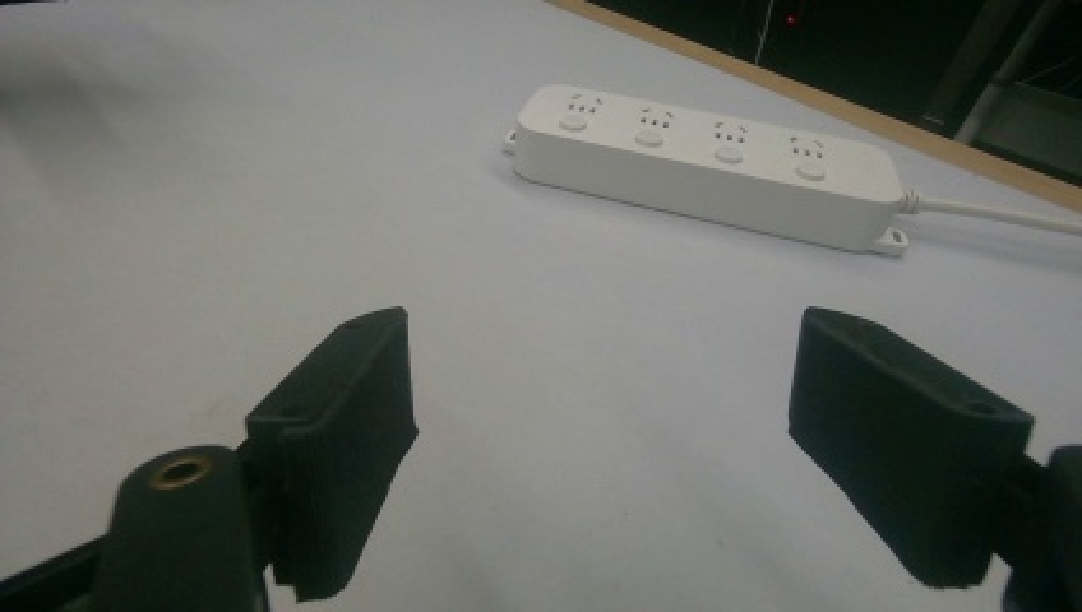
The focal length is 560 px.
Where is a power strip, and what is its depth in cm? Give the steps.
Pixel: (802, 184)
Edges: (516, 128), (899, 205)
Apparent span = sqrt((899 - 516)^2 + (205 - 128)^2) = 391 px
Actual span: about 19.3 cm
Depth = focal length * actual span / apparent span = 560 * 19.3 / 391 = 27.6 cm
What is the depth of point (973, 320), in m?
0.257
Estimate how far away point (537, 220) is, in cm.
28.5
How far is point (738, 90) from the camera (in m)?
0.435
